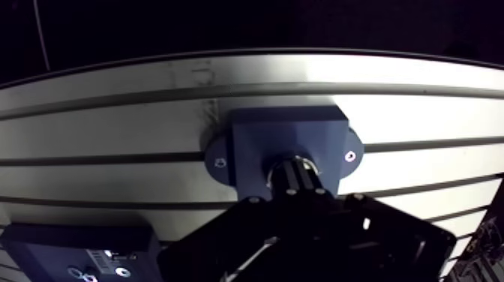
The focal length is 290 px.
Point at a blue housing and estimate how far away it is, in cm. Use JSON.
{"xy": [255, 135], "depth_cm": 17.9}
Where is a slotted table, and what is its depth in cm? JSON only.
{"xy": [420, 112], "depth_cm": 19.8}
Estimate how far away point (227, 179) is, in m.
0.214
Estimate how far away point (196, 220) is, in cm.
25.0
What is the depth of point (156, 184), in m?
0.229
